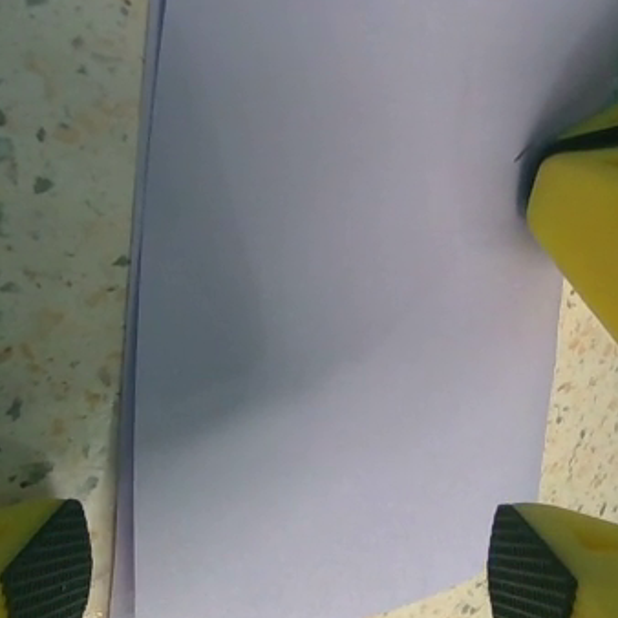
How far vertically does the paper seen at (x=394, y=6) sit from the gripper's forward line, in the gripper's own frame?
Up: 60 mm
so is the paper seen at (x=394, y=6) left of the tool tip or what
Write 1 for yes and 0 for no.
0
